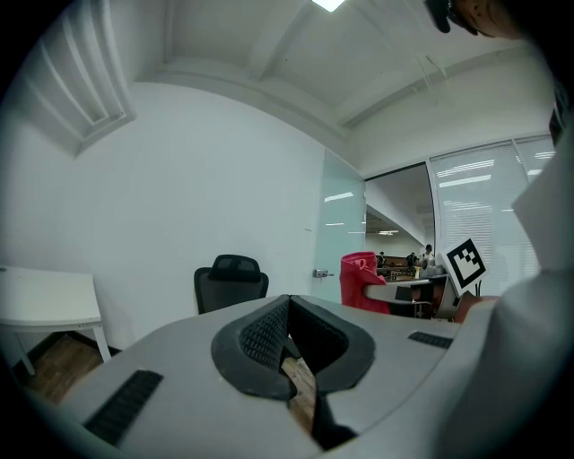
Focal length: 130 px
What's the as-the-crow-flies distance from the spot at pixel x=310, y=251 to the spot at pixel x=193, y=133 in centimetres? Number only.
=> 152
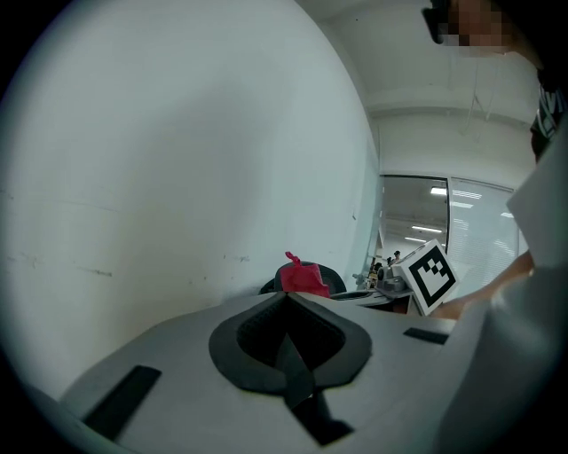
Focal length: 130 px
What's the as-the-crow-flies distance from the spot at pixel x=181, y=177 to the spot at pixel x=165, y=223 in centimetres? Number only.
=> 8
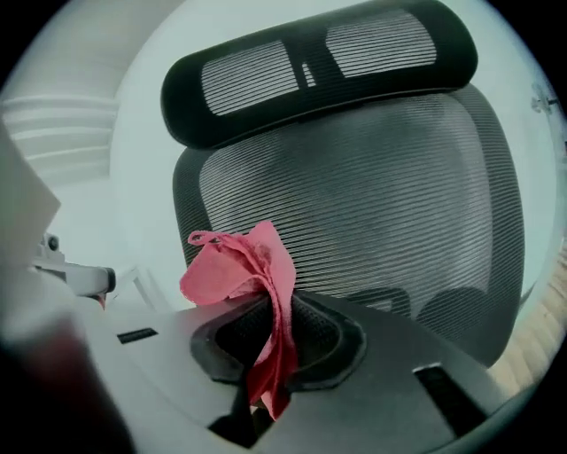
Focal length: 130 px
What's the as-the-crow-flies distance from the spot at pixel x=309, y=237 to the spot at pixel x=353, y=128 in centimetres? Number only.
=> 12
